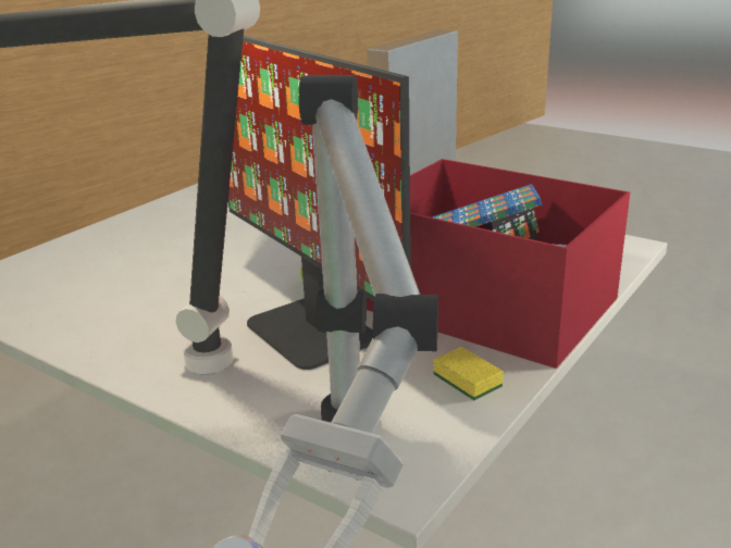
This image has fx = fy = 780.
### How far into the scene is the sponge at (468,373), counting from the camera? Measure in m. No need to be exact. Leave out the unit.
1.2

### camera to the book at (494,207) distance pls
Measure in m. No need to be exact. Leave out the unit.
1.4

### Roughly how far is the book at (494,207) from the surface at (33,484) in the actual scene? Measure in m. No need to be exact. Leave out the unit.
1.8

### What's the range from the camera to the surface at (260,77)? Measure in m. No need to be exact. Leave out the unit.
1.3

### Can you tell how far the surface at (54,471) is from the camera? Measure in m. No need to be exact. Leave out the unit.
2.5

